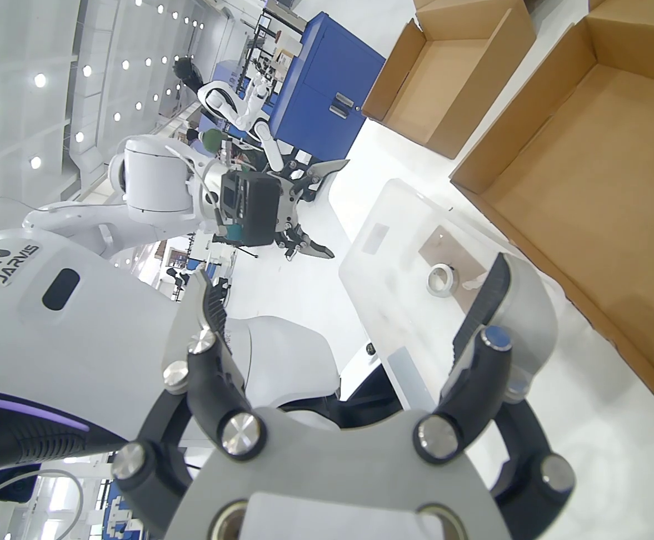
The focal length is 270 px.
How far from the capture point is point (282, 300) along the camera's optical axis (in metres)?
2.930

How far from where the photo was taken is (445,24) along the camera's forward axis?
46.8cm

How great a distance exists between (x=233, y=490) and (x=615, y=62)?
1.533ft

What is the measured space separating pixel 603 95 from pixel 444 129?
18.7 cm

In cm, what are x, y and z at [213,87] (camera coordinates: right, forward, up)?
(-108.0, 243.6, 176.0)

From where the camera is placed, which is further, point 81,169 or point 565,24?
point 81,169

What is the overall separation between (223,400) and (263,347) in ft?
1.420

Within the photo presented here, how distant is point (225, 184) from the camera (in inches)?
11.31

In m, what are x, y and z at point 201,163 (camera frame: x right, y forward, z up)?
(-0.146, 0.309, 0.127)

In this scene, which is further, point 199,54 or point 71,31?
point 199,54

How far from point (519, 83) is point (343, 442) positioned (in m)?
0.507

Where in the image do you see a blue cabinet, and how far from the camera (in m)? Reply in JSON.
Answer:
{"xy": [328, 108], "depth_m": 1.442}

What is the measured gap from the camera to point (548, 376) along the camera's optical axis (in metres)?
0.261

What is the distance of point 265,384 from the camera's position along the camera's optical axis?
448 millimetres

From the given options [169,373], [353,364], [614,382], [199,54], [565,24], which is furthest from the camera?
[199,54]

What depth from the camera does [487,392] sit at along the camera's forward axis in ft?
0.211

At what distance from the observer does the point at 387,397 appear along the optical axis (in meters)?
0.914

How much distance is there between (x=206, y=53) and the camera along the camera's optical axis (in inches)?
213.55
